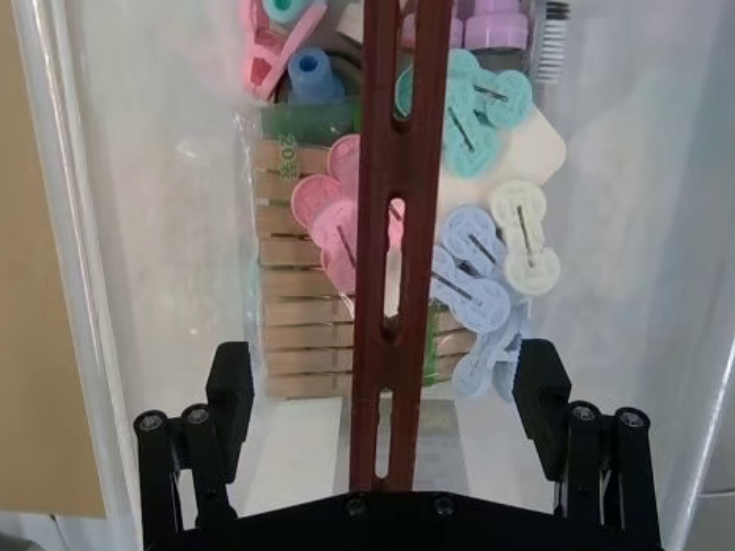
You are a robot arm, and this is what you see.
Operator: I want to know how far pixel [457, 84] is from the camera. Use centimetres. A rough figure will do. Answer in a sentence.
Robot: Along the camera's viewing axis, pixel [457, 84] is 27 cm out.
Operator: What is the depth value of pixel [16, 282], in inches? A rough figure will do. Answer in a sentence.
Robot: In this image, the depth of pixel [16, 282] is roughly 15 in.
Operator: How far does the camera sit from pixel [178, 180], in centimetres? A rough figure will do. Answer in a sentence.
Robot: From where the picture was taken, pixel [178, 180] is about 32 cm away.
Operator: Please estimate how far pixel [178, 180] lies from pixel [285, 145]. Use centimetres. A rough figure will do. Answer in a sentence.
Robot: A string stretched from pixel [178, 180] to pixel [285, 145] would measure 6 cm.
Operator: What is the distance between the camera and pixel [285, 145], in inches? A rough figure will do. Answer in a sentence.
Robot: From where the picture was taken, pixel [285, 145] is about 12 in away.
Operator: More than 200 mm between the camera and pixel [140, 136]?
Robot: Yep
